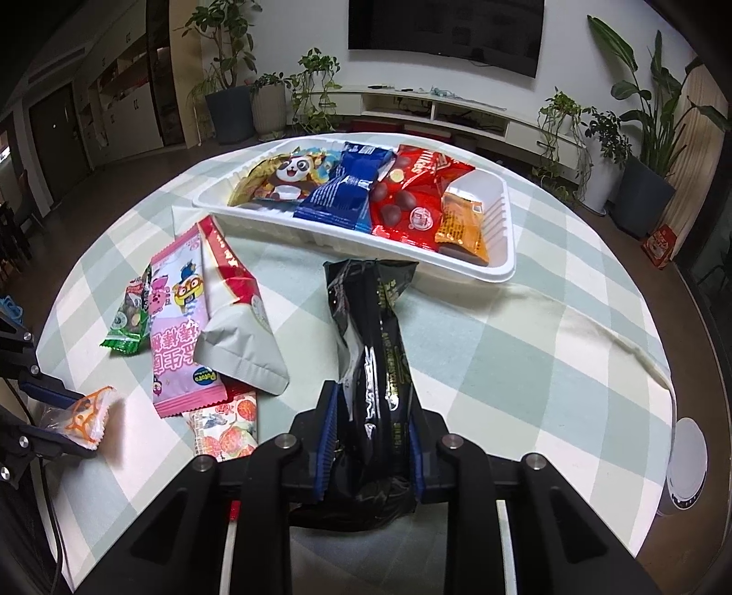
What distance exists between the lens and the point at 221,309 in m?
0.133

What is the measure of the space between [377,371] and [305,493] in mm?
51

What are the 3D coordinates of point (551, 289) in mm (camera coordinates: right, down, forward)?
(147, -22, 190)

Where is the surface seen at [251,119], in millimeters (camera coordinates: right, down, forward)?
(-969, -1662, 1791)

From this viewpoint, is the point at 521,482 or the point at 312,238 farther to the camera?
the point at 312,238

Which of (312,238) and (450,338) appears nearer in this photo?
(450,338)

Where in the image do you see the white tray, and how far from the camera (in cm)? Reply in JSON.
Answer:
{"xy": [499, 256], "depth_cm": 17.3}

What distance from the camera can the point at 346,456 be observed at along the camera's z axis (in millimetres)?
90

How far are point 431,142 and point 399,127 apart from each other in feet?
5.387

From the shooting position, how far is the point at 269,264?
0.633 feet

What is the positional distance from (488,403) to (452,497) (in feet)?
0.275

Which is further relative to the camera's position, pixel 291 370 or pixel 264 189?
pixel 264 189

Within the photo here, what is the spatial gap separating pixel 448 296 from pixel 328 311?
0.256 feet

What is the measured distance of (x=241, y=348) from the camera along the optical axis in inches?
4.74

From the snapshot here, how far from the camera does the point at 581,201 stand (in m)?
1.373

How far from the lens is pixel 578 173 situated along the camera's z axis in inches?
50.18

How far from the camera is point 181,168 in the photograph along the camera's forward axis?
168.1 centimetres

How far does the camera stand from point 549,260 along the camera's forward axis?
21.4cm

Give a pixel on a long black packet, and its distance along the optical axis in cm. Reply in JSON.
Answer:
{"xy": [371, 321], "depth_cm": 11.2}

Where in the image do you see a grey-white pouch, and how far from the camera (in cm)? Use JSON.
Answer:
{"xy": [238, 330], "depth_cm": 12.2}
